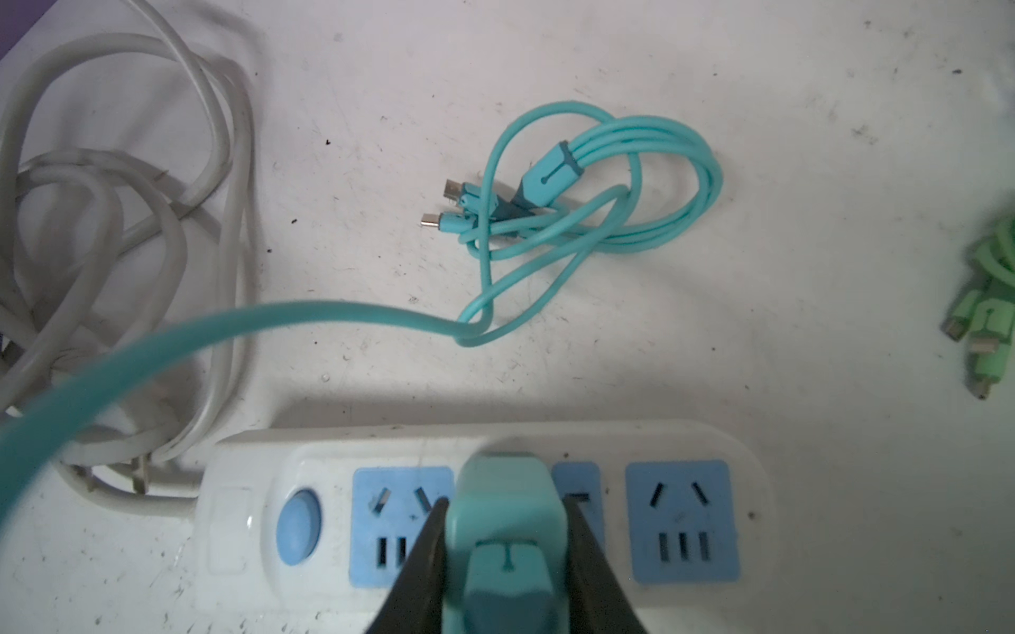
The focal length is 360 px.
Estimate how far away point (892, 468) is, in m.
0.141
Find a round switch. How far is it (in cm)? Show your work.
Position in the image: (297, 531)
Edges: (276, 526), (320, 528)
Size in the image = √((320 − 276)² + (528 − 526)²) = 44 px
True size ≈ 1.5 cm
Distance = focal length × true size ÷ size in the image = 360 × 1.5 ÷ 44 = 12.3 cm
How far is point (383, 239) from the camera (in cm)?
16.1
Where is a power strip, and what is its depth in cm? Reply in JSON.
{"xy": [661, 465], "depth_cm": 12.1}
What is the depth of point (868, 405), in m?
0.145
